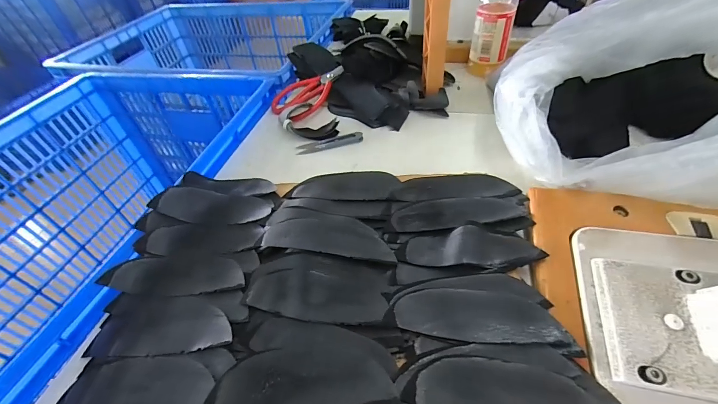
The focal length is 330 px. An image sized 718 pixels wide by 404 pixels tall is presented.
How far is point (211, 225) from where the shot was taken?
39.5 cm

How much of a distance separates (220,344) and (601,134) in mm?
519

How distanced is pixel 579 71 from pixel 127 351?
0.580m

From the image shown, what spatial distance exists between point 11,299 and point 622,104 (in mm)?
1095

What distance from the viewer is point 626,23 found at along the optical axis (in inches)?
14.70

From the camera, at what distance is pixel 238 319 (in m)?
0.308

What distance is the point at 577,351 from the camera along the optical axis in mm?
262

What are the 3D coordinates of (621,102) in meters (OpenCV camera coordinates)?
(0.362, -0.137, 0.458)

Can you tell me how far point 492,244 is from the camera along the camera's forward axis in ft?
1.071

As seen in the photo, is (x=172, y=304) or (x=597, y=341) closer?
(x=597, y=341)

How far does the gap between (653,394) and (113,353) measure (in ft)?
1.436

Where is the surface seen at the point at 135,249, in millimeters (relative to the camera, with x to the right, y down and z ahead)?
(-246, 52, 365)

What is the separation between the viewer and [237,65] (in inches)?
47.02

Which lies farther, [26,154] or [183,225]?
[26,154]

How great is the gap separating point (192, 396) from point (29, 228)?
658 millimetres

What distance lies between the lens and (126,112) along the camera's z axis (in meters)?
0.781

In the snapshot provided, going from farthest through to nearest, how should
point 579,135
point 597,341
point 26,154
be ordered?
point 26,154 > point 579,135 > point 597,341

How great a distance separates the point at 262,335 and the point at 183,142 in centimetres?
69.2

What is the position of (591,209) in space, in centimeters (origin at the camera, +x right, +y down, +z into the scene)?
(23.9, 0.7, 34.2)

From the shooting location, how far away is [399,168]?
442 millimetres

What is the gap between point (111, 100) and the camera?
76.4cm

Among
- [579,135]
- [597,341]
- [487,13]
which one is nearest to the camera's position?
[597,341]
